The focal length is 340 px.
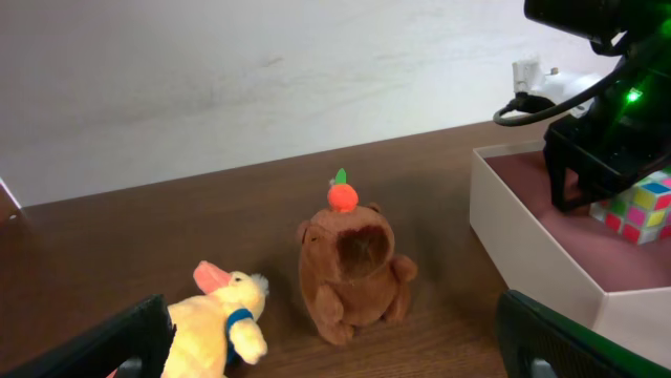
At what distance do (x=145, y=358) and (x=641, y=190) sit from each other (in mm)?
376

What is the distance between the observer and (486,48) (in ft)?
1.88

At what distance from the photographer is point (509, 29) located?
1.841ft

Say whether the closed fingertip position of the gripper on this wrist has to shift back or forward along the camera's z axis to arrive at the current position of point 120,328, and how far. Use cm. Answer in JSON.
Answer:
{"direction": "back", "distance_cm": 2.2}

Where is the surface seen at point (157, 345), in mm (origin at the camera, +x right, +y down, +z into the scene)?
(-47, 41, 88)

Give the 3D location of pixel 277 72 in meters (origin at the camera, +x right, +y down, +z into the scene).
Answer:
(-0.097, -0.193, 0.559)

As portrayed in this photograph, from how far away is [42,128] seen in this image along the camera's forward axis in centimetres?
56.4

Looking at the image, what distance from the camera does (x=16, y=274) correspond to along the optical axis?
0.44m

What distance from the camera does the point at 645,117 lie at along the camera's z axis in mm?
230

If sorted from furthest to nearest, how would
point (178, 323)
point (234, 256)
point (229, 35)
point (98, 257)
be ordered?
1. point (229, 35)
2. point (98, 257)
3. point (234, 256)
4. point (178, 323)

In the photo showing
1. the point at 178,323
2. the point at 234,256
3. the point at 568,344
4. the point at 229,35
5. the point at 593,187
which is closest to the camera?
the point at 568,344

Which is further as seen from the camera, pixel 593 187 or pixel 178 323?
pixel 593 187

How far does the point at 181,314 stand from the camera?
0.813 feet

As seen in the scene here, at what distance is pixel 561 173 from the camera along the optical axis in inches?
11.93

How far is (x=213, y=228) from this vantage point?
462 millimetres

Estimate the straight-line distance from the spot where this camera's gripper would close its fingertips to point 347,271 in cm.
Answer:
15.4

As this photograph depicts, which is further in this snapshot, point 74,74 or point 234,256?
point 74,74

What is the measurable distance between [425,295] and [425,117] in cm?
39.4

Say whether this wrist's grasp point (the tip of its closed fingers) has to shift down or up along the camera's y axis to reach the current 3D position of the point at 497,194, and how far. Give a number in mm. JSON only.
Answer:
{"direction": "up", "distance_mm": 30}

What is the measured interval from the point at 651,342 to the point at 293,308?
255 mm

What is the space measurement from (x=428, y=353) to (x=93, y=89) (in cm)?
61.4

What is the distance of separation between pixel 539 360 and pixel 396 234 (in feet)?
1.02

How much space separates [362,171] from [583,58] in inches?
17.72

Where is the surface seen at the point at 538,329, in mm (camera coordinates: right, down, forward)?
(46, 31, 76)

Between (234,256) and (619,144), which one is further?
(234,256)

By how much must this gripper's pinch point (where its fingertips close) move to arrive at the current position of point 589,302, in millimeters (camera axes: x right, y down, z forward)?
(140, 28, 90)

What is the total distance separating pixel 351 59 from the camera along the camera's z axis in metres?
0.56
